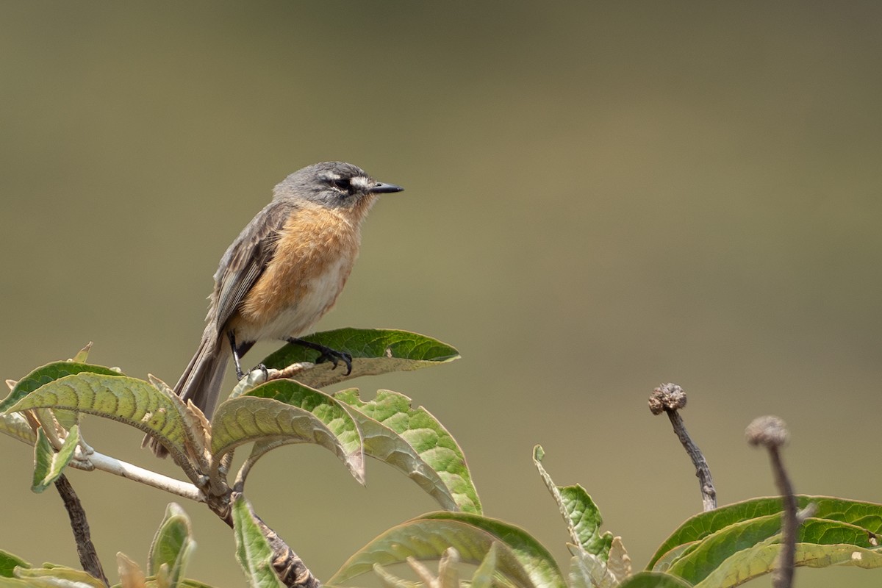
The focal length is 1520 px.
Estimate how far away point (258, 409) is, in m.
0.520
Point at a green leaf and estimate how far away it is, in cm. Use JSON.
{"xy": [364, 354], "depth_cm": 63.9}
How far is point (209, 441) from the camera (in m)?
0.545
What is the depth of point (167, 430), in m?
0.537
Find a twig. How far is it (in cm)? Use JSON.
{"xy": [137, 474], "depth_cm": 52.9}
